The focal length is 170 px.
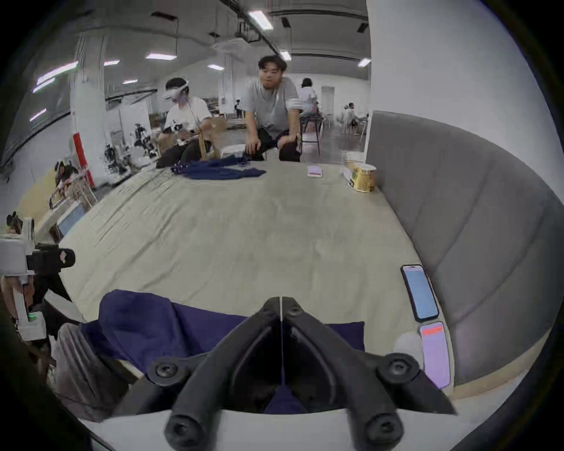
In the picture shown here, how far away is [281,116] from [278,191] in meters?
0.885

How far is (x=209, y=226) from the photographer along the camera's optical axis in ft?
1.668

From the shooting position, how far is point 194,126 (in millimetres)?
1149

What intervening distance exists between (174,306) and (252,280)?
192mm

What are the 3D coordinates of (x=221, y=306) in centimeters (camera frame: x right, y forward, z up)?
(-12.7, 30.9, -16.7)

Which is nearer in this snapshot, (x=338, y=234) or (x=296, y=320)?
(x=296, y=320)

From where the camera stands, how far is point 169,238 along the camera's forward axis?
1.520 feet

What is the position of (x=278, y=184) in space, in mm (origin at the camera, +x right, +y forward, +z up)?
(-14, 732, 184)

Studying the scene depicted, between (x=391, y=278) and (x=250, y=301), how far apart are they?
34.1 centimetres

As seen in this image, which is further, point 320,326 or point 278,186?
point 278,186

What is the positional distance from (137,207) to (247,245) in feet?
2.206

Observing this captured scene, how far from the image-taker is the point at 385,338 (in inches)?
9.38

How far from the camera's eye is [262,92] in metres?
1.037

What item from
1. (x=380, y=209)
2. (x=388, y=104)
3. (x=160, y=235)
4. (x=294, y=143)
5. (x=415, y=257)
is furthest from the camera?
(x=294, y=143)

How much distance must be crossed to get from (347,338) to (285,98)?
1.433 m

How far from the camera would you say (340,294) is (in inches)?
12.93

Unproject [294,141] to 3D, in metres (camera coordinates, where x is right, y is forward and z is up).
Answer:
(0.090, 1.135, 0.627)

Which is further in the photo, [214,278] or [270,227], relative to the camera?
[270,227]

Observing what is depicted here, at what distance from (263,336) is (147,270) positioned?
483 millimetres

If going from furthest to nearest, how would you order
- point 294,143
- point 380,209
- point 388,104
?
point 294,143
point 388,104
point 380,209

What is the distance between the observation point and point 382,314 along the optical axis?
0.916 ft

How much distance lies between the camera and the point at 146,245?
1.424ft

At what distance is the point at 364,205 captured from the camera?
0.599 m
